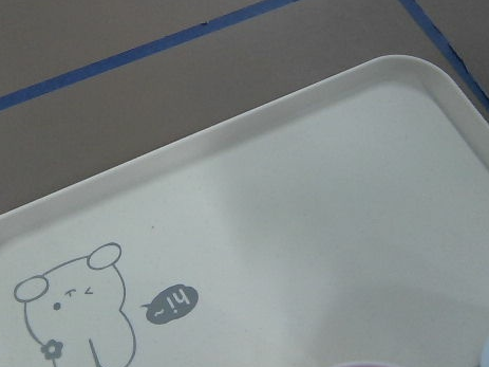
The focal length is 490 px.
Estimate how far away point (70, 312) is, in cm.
25.5
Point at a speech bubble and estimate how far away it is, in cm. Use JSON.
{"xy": [177, 299], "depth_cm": 25.6}
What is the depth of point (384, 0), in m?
0.338
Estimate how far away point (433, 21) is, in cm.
32.8
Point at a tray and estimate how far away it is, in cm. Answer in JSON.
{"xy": [352, 220], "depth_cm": 27.1}
